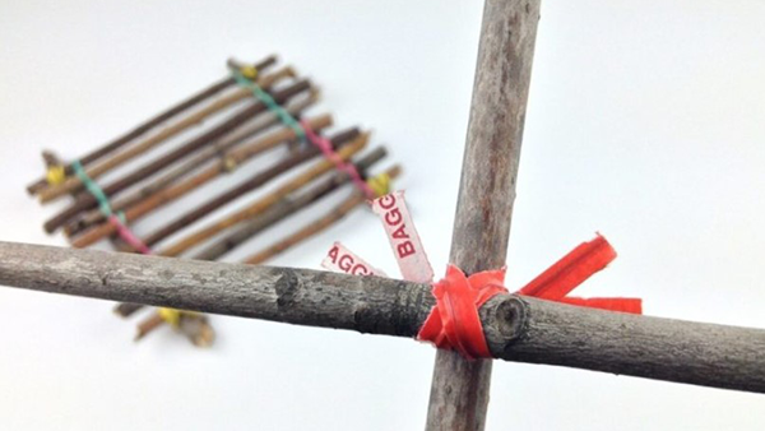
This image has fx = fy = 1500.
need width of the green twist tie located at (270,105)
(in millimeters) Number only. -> 4
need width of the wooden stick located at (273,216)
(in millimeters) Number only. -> 6
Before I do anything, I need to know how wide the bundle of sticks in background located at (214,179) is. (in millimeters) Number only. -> 135
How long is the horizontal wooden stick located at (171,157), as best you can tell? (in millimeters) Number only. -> 121
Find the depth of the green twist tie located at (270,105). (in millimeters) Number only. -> 613
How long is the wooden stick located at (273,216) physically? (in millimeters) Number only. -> 125
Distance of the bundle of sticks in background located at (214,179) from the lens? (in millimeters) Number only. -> 606
